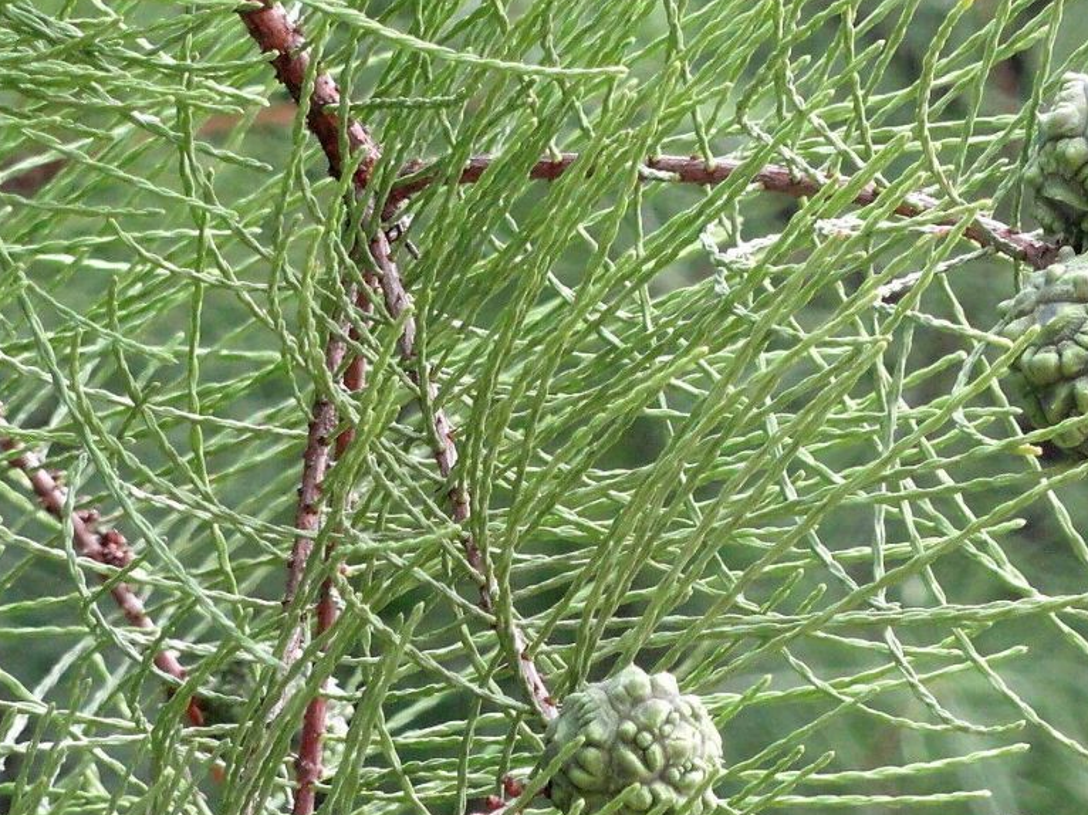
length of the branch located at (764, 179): 68 millimeters
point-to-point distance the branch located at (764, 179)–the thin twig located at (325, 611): 64 millimeters
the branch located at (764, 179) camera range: 329 millimeters
